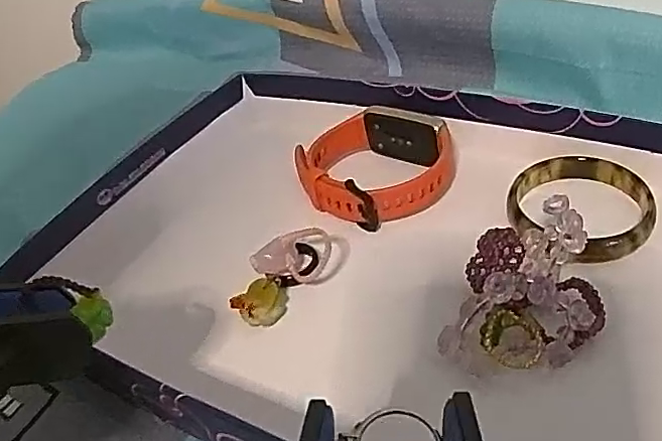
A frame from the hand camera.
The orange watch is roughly 67 millimetres across.
